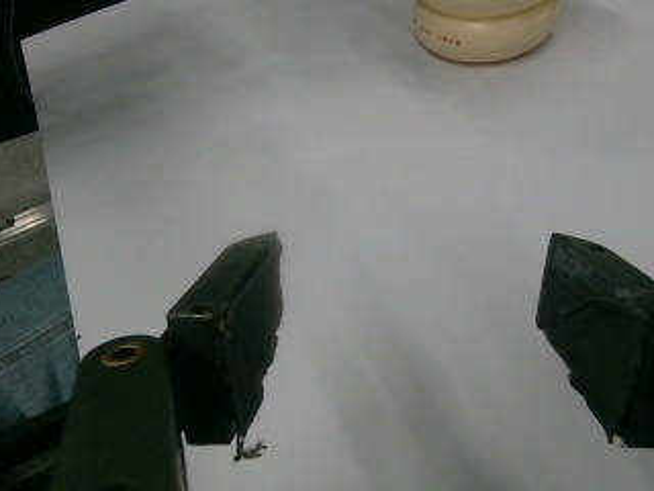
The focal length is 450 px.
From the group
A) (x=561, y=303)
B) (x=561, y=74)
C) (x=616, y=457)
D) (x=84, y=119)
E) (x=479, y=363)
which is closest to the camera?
(x=561, y=303)

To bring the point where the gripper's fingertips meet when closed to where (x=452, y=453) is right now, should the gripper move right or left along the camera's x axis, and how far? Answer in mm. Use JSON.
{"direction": "right", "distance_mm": 28}

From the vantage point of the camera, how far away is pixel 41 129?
0.37 meters

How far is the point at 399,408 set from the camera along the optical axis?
0.18m

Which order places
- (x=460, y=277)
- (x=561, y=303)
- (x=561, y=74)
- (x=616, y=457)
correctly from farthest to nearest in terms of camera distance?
1. (x=561, y=74)
2. (x=460, y=277)
3. (x=616, y=457)
4. (x=561, y=303)

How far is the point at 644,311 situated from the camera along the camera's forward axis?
6.5 cm

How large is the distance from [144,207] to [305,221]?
0.11 metres

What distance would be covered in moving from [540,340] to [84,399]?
0.562ft

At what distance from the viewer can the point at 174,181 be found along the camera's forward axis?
29.8 cm

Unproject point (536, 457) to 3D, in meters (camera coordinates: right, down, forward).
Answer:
(0.077, 0.078, 0.156)

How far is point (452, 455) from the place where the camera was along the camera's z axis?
163mm

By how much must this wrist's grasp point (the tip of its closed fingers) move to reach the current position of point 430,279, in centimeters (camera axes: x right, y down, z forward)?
(3.1, 1.0, 9.9)

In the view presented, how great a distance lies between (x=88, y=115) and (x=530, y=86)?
0.34 meters

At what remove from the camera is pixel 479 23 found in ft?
0.92

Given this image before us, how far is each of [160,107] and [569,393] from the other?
0.34 metres

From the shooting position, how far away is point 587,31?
0.30 metres

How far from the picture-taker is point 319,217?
250mm

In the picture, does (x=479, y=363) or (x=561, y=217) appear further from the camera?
(x=561, y=217)

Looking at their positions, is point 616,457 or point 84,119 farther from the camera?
point 84,119

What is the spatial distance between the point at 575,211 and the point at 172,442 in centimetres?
21.9

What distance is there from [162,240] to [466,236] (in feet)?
0.56

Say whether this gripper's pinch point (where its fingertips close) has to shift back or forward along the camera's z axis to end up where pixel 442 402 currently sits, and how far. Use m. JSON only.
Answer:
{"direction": "forward", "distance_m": 0.064}

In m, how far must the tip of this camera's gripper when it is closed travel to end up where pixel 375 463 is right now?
0.10

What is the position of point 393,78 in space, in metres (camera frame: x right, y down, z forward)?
(0.048, -0.120, 0.316)

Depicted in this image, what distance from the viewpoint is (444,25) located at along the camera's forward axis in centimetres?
29.2

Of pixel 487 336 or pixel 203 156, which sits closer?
pixel 487 336

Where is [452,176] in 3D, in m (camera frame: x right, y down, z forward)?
(0.072, -0.039, 0.247)
